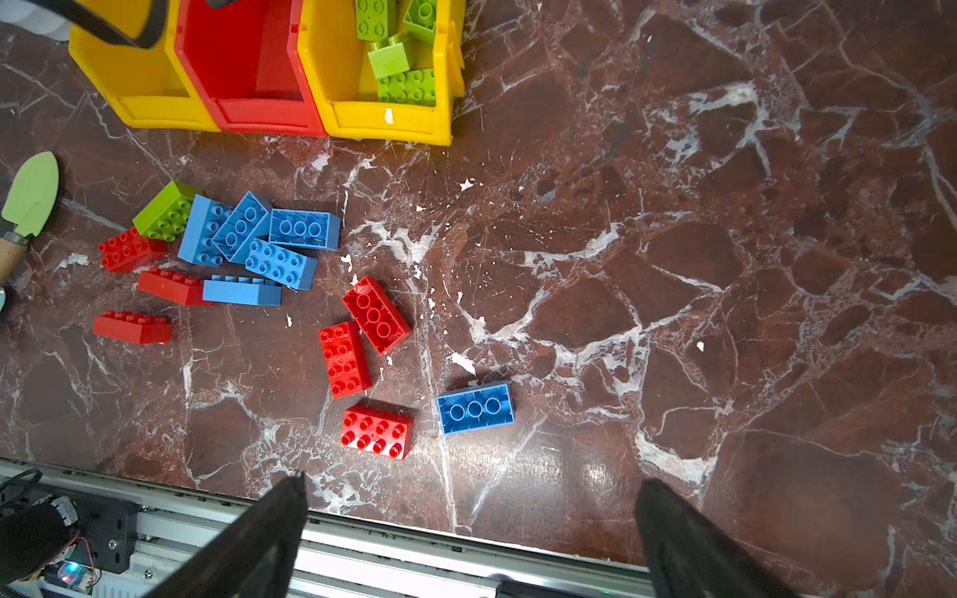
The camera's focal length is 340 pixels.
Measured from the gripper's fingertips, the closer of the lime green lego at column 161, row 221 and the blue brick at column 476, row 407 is the blue brick.
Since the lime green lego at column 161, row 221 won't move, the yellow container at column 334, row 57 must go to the left in the image to meet it.
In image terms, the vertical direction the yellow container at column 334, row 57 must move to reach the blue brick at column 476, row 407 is down.
